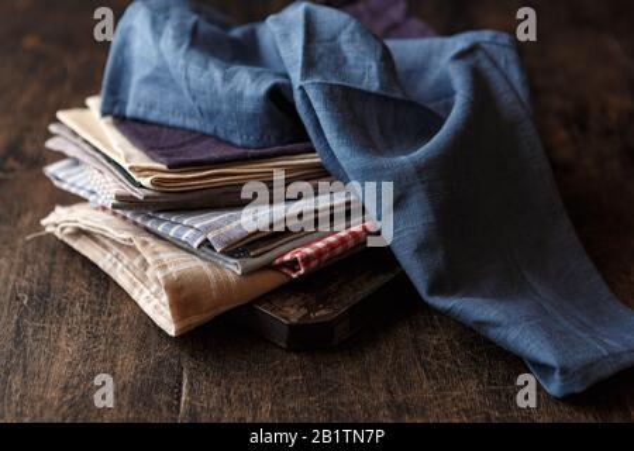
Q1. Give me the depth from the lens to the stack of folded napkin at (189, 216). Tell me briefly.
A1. 1016 millimeters.

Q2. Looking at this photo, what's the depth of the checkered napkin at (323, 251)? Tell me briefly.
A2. The checkered napkin at (323, 251) sits about 1005 millimeters away.

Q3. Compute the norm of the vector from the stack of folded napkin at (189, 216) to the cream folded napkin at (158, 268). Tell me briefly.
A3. Estimated: 55 millimeters.

